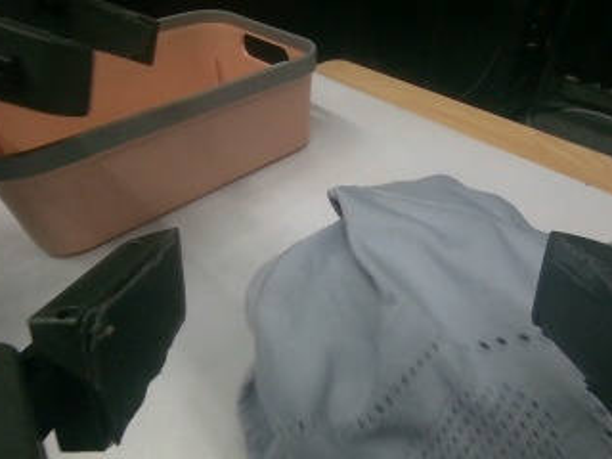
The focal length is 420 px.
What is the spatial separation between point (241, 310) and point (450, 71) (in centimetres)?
143.9

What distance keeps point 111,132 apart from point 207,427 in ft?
0.599

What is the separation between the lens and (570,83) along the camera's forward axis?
1.865 meters

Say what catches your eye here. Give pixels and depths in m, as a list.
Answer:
- garment (429, 324): 0.133 m
- bin (159, 123): 0.278 m

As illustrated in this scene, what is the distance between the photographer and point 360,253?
16.1cm

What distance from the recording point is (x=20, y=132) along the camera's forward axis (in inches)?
15.10

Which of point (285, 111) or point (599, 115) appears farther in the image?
point (599, 115)

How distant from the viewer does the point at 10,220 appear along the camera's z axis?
0.333 m

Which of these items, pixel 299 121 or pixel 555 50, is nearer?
pixel 299 121

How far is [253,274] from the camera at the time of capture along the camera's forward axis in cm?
28.0

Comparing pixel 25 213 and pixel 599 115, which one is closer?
pixel 25 213

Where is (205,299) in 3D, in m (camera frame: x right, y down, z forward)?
(-0.064, 0.044, 0.266)

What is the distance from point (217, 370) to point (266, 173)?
7.45 inches

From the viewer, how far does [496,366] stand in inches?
4.87

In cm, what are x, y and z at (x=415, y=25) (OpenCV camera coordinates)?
(37.3, -69.1, 139.4)

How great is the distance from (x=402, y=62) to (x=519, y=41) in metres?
0.385

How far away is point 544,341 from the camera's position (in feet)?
0.406

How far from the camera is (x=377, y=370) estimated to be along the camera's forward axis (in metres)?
0.129
